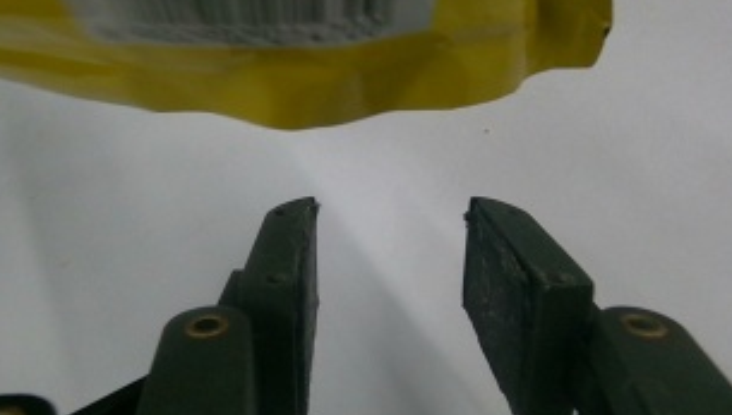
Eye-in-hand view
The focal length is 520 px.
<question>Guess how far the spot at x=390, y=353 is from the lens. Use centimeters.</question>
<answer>14.6 centimeters, roughly.</answer>
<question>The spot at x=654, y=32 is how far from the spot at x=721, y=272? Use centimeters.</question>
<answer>Roughly 10.6 centimeters in a straight line.</answer>
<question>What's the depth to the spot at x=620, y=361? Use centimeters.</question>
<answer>That's 6.3 centimeters.</answer>
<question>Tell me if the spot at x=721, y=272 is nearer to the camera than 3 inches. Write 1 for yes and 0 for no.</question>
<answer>0</answer>
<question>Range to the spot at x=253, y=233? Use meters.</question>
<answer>It's roughly 0.179 meters from the lens.</answer>
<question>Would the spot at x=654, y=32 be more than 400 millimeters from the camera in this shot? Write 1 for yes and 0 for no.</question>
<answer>0</answer>
